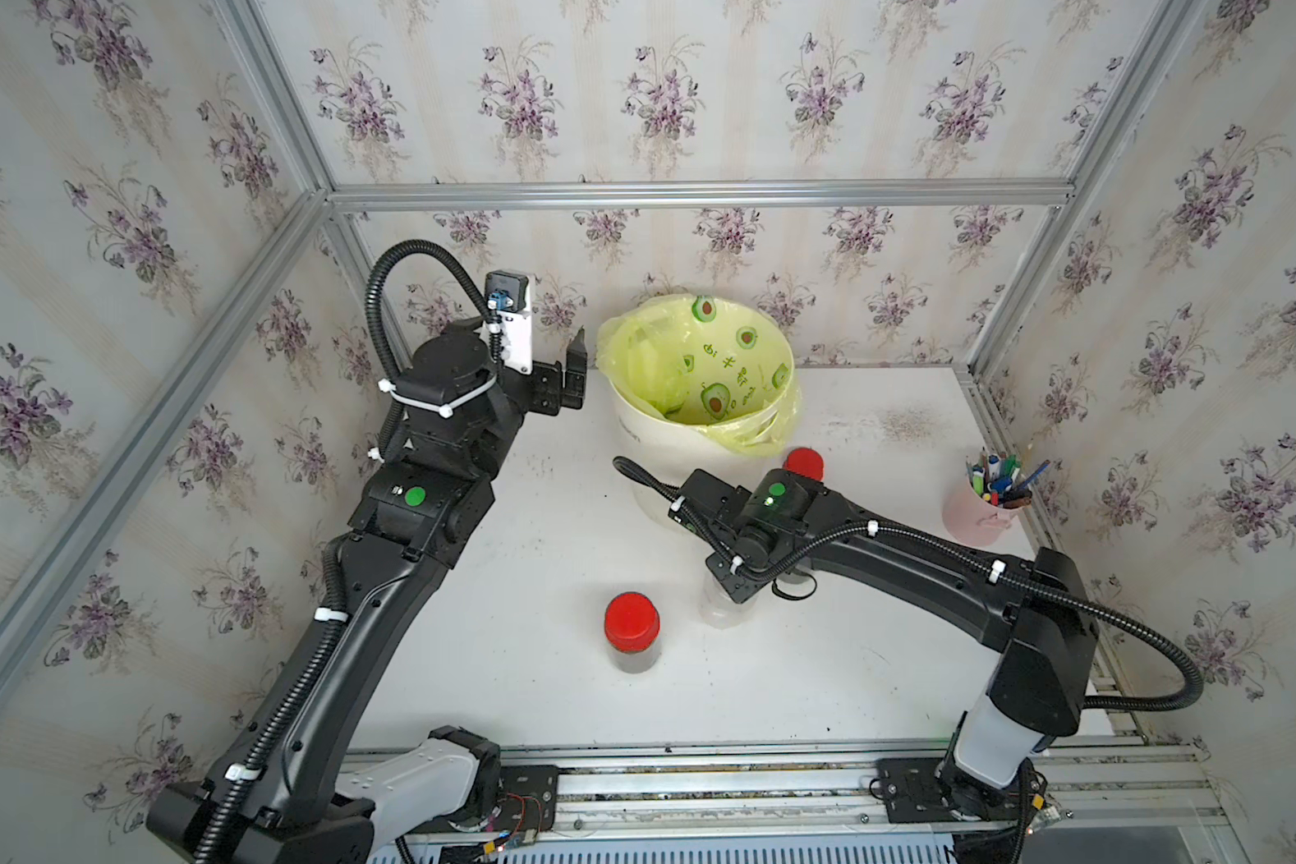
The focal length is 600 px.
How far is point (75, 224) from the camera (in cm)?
58.7
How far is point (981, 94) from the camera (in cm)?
89.3
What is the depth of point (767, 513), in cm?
55.0
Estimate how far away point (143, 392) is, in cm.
65.2
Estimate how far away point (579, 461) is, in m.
1.09
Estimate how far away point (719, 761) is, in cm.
78.6
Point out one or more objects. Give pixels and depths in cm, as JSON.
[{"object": "aluminium frame bars", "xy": [38, 618], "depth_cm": 50.3}, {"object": "left red lid jar", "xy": [632, 621], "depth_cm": 77.2}, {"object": "green avocado print bag", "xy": [725, 369], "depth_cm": 95.7}]
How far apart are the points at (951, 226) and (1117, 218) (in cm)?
23.7
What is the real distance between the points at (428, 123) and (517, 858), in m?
1.00
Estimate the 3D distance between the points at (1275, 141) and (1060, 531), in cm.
62.5
